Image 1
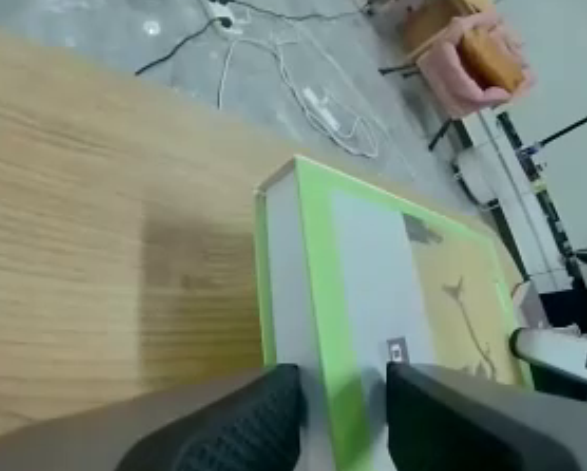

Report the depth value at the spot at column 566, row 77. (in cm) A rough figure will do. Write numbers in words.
two hundred seventeen centimetres
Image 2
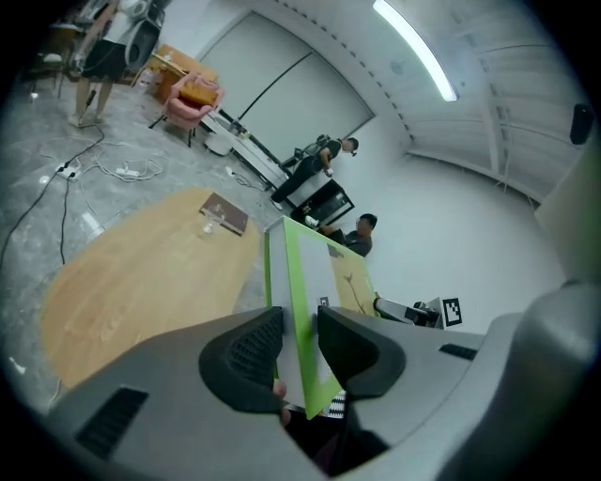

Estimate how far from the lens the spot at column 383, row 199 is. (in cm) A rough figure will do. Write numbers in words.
two hundred twenty-nine centimetres
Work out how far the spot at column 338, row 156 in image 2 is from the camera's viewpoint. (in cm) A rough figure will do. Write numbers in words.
two hundred fifty-seven centimetres
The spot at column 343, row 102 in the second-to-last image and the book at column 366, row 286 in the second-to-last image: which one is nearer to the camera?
the book at column 366, row 286 in the second-to-last image
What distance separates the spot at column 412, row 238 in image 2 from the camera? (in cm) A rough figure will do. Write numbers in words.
one hundred forty-eight centimetres
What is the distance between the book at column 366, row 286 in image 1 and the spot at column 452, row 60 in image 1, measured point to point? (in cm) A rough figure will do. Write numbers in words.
two hundred fourteen centimetres
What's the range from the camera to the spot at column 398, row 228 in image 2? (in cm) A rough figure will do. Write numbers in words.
one hundred seventy-one centimetres
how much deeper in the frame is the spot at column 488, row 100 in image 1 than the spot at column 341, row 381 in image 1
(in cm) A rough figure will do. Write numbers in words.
one hundred fifty-nine centimetres
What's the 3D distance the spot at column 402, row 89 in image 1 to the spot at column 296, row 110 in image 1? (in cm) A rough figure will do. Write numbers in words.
one hundred forty-two centimetres
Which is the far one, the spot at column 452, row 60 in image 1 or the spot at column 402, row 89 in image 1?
the spot at column 402, row 89 in image 1
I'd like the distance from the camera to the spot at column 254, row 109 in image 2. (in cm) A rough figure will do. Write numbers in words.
two hundred twenty-four centimetres
